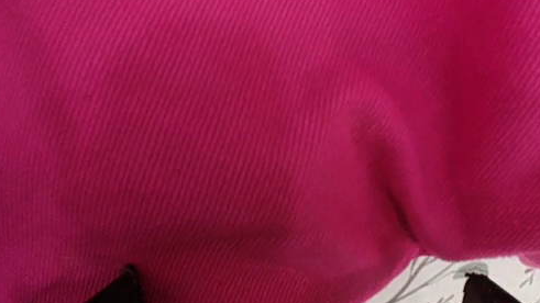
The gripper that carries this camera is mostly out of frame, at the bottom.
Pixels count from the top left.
Identify whether the end effector should move up or down in the wrist image to point at the red cloth at (262,78).
Answer: up
What lateral offset do the fingertips have to make up to be aligned with the red cloth at (262,78)?
Answer: left: 0.4 inches
Along the gripper's pointing direction, how far is the fingertip plane from the red cloth at (262,78)?
Answer: 0.9 inches
